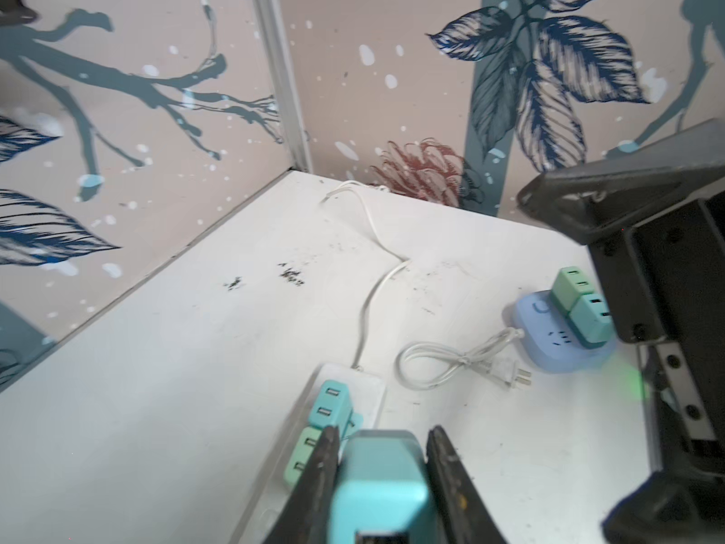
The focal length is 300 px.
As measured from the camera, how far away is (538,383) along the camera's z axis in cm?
35.0

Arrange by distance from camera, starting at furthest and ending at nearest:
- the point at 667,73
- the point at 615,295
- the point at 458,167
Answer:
the point at 458,167 > the point at 667,73 > the point at 615,295

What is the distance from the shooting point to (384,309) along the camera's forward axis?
447 mm

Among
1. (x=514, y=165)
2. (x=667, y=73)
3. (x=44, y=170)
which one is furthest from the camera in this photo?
(x=514, y=165)

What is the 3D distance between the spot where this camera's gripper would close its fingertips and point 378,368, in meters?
0.296

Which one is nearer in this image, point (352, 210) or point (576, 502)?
point (576, 502)

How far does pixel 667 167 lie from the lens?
0.099 m

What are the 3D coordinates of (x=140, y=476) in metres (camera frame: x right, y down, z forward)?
(-0.225, 0.195, 0.333)

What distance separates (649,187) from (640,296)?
0.047 m

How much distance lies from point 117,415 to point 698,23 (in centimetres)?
81.3

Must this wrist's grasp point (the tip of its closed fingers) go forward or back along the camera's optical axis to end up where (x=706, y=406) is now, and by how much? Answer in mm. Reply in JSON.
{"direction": "forward", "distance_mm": 23}

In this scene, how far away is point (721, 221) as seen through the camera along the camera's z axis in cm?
11.8

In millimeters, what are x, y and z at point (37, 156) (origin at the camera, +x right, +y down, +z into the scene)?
(-424, -142, 426)

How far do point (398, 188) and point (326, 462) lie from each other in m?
0.687

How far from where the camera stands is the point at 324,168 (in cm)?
80.5

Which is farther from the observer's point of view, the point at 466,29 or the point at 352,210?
the point at 352,210

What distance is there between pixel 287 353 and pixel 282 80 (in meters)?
0.569

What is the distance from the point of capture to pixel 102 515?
1.026ft

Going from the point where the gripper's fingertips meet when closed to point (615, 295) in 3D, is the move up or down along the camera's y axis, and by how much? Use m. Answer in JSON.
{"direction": "up", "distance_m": 0.038}

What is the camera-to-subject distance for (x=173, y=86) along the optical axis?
534 mm

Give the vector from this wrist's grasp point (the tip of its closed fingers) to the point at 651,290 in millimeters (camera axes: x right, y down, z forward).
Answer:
(127, -41, 36)

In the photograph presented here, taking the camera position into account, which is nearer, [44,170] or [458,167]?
[44,170]

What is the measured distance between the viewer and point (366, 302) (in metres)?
0.459

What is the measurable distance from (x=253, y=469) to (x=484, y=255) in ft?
1.386

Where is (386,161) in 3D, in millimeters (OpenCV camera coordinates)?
(56, -235, 685)

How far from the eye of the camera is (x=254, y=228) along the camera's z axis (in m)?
0.613

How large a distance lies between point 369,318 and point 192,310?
10.64 inches
